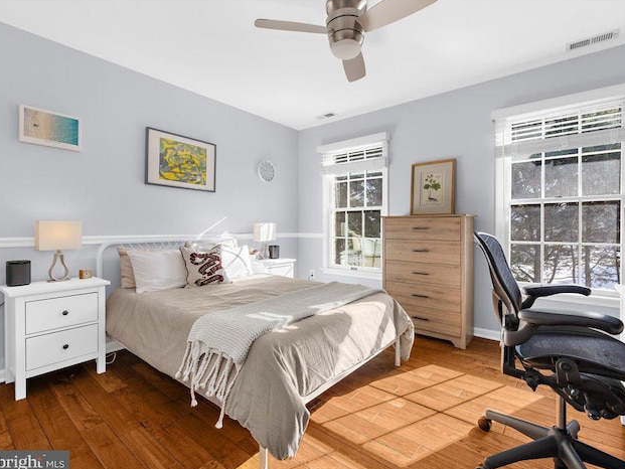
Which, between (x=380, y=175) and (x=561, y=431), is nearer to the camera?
(x=561, y=431)

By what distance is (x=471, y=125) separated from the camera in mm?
3370

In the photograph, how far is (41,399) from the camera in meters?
2.13

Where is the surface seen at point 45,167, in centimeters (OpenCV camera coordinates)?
(-217, -55, 257)

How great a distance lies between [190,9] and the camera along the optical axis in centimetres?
223

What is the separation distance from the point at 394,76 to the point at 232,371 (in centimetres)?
309

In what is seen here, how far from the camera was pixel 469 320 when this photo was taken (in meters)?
3.19

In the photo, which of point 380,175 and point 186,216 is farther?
point 380,175

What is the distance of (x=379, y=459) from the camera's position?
5.21ft

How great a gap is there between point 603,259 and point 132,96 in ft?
15.1

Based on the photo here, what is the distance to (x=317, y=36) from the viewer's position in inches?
98.9

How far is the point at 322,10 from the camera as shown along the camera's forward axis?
223 cm

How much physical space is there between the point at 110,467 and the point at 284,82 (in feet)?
11.0

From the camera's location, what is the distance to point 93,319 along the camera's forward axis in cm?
245

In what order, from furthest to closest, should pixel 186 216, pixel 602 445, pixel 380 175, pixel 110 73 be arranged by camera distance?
1. pixel 380 175
2. pixel 186 216
3. pixel 110 73
4. pixel 602 445

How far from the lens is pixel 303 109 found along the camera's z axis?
162 inches

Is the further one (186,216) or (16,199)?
(186,216)

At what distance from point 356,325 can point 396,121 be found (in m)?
2.83

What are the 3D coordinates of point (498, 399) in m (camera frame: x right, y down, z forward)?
(1.26, 1.12, 2.14)

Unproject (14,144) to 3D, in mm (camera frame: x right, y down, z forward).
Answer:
(-2291, -694, 2429)

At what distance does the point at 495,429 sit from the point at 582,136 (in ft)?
8.49

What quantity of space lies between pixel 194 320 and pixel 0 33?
2648 millimetres

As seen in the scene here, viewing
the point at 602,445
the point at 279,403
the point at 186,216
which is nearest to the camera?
the point at 279,403
